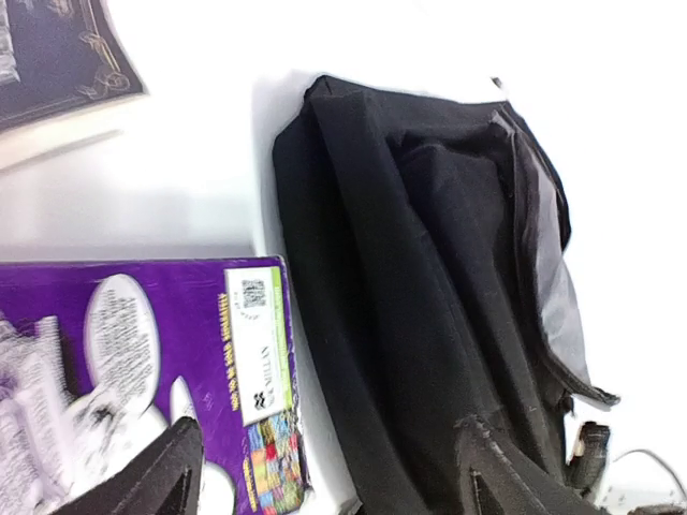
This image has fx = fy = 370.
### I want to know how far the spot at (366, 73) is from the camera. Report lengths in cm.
29.0 cm.

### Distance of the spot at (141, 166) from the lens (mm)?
149 mm.

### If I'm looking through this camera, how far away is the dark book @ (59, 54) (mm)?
98 mm.

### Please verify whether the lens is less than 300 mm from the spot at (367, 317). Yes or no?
Yes.

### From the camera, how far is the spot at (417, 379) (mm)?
194 mm.

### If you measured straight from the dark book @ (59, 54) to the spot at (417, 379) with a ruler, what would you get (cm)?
23.2 cm.

